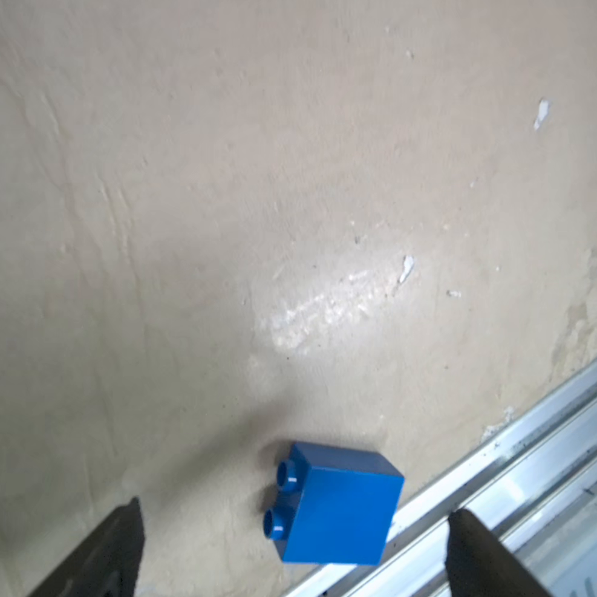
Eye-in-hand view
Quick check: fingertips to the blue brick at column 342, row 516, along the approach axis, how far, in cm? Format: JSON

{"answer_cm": 3}

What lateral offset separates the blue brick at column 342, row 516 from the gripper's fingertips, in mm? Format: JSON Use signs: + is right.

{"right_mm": 16}

